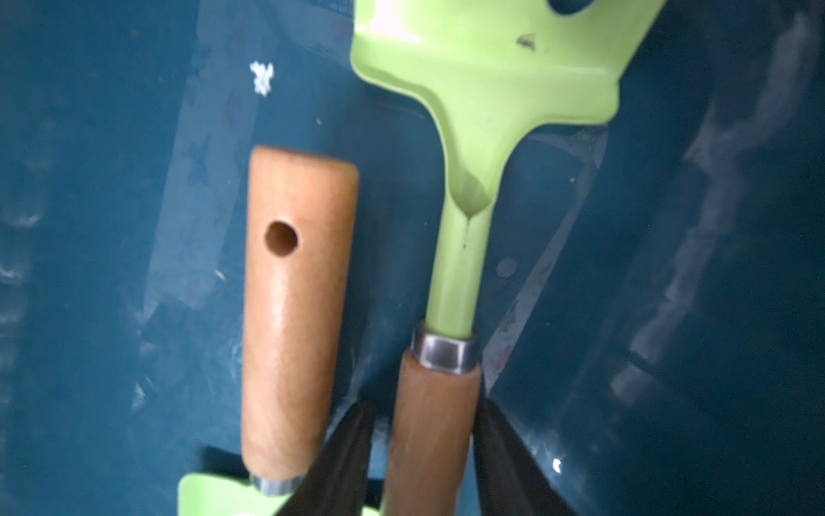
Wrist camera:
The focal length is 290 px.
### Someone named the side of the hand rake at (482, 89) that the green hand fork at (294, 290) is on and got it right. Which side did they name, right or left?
left

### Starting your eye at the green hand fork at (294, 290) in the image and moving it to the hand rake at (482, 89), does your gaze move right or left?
right

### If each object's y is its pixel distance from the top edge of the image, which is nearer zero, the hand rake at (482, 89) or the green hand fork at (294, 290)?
the hand rake

